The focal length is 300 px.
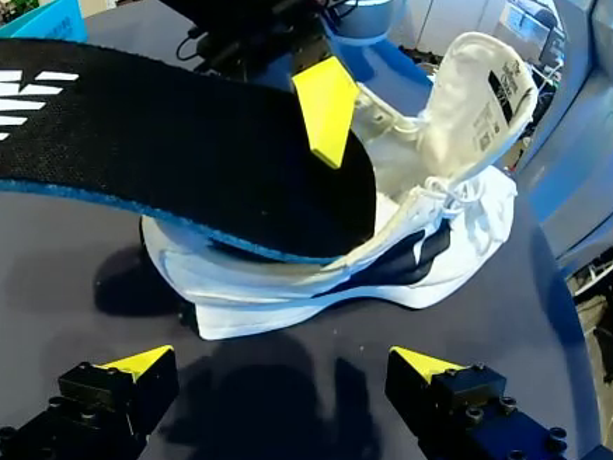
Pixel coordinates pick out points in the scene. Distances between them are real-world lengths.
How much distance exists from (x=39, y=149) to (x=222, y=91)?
0.061 m

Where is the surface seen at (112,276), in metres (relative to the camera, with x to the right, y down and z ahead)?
(-0.148, 0.035, 0.191)

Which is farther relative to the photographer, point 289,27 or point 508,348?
point 508,348

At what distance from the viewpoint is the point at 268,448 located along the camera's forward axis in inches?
5.83

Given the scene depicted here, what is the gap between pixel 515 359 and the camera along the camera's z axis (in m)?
0.196

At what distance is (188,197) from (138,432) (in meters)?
0.069

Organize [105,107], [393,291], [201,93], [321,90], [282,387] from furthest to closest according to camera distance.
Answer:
1. [393,291]
2. [282,387]
3. [321,90]
4. [201,93]
5. [105,107]

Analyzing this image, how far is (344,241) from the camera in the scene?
11.6 centimetres

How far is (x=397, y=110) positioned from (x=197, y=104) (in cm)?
33.2

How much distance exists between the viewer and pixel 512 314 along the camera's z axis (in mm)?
219

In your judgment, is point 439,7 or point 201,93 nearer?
point 201,93

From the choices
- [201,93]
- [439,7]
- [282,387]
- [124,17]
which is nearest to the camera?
[201,93]

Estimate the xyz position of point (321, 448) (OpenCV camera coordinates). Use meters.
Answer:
(0.013, 0.139, 0.152)

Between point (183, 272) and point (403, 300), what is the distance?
0.149 meters

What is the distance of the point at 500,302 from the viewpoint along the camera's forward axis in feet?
0.735

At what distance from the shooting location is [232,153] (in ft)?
0.282

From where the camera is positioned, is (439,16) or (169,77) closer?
(169,77)

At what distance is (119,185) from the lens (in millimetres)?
59

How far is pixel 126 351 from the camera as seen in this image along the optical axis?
0.541 feet

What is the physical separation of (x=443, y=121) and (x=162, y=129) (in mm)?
146

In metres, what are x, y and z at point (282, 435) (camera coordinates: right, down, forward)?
(-0.013, 0.129, 0.154)

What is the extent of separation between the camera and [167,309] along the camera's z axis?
18.6cm

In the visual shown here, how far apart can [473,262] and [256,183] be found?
0.176 metres
